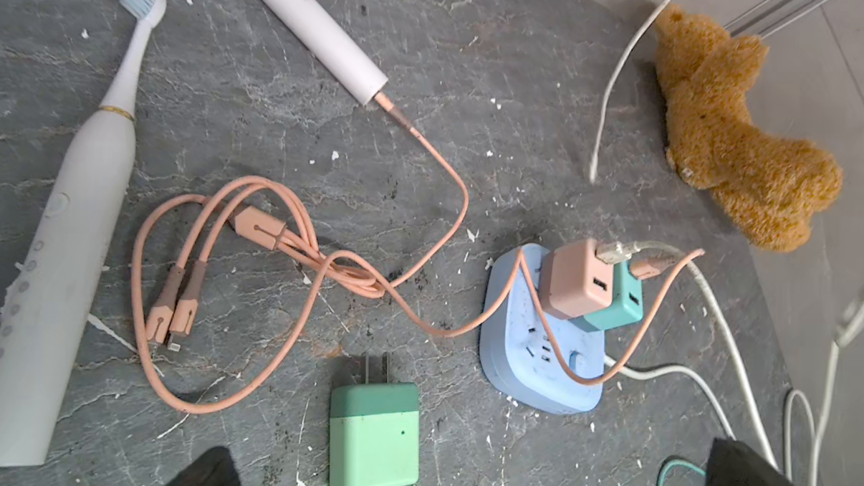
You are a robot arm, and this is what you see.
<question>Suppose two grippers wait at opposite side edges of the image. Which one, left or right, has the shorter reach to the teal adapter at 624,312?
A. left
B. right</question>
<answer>B</answer>
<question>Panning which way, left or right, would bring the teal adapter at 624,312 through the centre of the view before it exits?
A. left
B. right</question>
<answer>B</answer>
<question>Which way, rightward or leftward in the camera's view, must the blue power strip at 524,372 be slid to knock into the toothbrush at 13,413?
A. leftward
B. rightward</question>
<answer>A</answer>
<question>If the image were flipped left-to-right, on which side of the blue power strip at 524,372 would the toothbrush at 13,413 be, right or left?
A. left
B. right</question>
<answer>B</answer>
